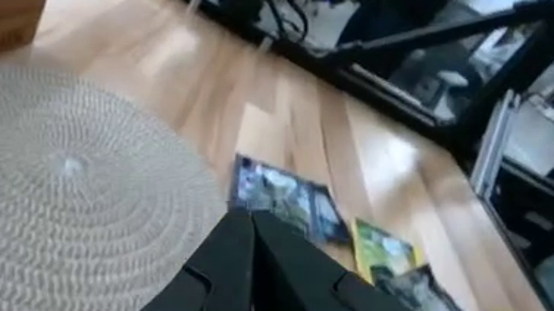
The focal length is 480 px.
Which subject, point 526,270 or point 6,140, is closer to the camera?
point 6,140

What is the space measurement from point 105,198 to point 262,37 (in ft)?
1.44

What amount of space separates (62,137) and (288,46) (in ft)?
1.42

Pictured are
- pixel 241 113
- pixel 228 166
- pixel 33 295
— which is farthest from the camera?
pixel 241 113

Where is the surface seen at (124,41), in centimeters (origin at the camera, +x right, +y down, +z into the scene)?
(-14.1, -10.5, 42.2)

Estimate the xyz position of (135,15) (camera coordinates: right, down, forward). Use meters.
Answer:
(-0.150, -0.149, 0.487)

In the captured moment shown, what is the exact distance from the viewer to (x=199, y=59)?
0.48 meters

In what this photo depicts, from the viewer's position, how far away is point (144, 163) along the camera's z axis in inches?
11.29

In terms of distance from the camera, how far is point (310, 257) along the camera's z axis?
0.267ft

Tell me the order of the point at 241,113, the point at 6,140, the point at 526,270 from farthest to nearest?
the point at 526,270, the point at 241,113, the point at 6,140

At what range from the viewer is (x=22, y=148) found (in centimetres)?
23.7

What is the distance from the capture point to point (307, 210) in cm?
35.0

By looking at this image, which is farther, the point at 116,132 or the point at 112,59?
the point at 112,59

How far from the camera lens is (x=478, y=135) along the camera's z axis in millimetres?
690

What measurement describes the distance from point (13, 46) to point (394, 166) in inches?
15.69

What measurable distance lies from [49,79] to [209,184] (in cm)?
12.7

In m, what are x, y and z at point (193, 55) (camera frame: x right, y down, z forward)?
(-0.088, -0.105, 0.487)

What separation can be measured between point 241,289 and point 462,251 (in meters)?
0.43

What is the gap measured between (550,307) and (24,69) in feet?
1.59

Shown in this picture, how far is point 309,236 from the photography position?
0.33 meters

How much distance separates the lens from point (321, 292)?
6.9 centimetres

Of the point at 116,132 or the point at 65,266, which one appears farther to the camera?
the point at 116,132

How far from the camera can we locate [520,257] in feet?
1.73
